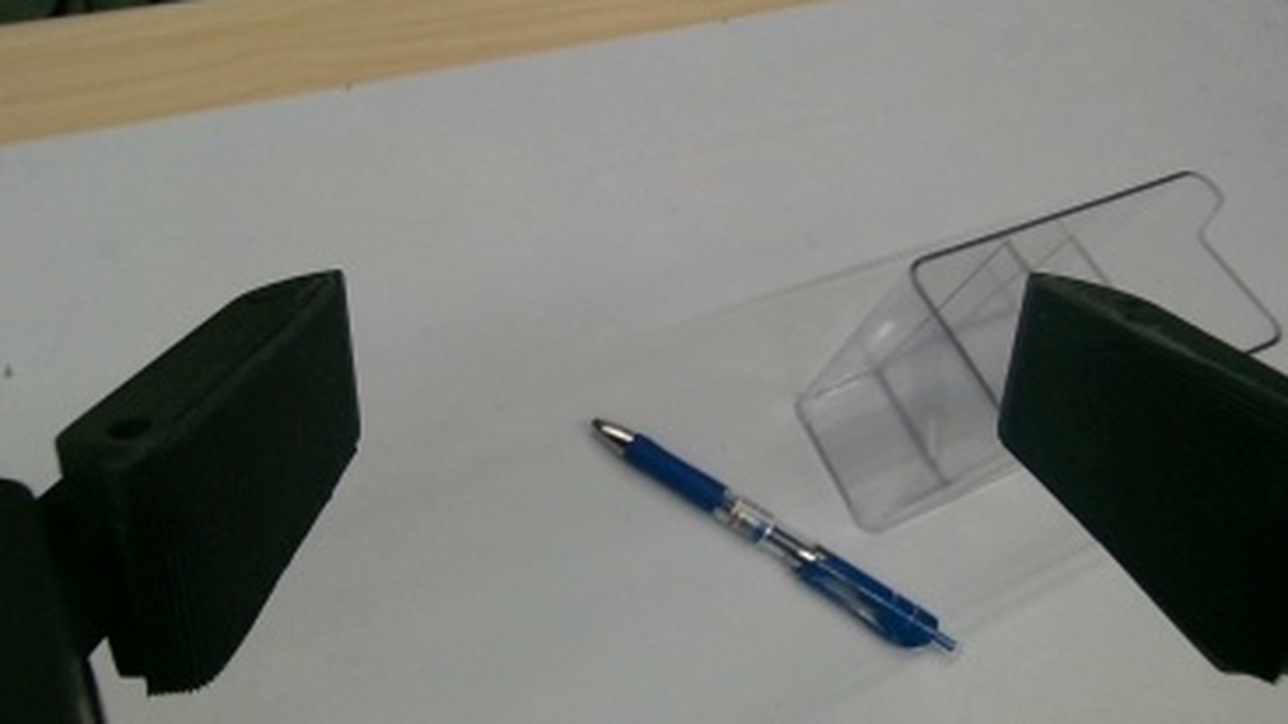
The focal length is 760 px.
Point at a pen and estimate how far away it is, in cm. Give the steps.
Location: (771, 529)
Opposite edges: (598, 420), (941, 649)
Apparent size = sqrt((941 - 598)**2 + (649 - 420)**2) = 412 px
Real size ~ 14.8 cm
Depth = focal length * real size / apparent size = 760 * 14.8 / 412 = 27.3 cm
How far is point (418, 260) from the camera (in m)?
0.315
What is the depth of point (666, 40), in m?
0.398
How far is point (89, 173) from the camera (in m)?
0.312
